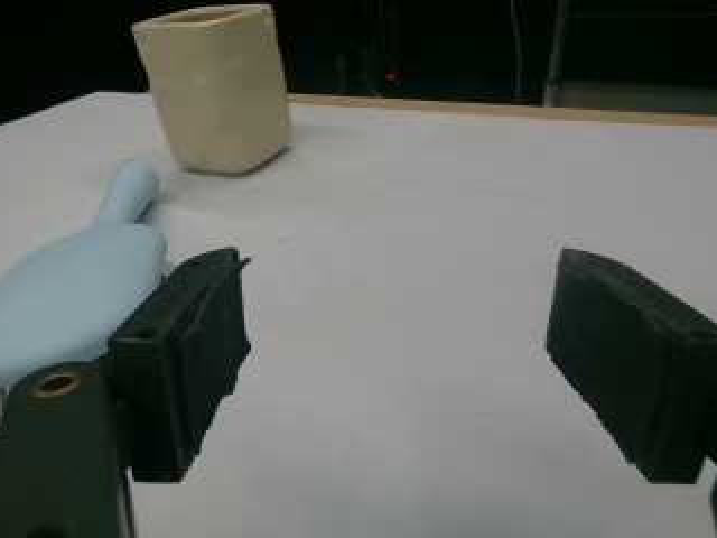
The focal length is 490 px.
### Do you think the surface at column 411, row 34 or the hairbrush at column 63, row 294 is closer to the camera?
The hairbrush at column 63, row 294, by the look of it.

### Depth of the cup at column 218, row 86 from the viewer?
Approximately 33 centimeters.

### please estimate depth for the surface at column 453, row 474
The surface at column 453, row 474 sits about 16 centimeters away.

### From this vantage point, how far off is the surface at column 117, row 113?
Somewhere near 55 centimeters.

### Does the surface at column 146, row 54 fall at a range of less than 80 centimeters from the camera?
Yes

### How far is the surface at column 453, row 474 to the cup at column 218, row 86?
It comes to 28 centimeters.

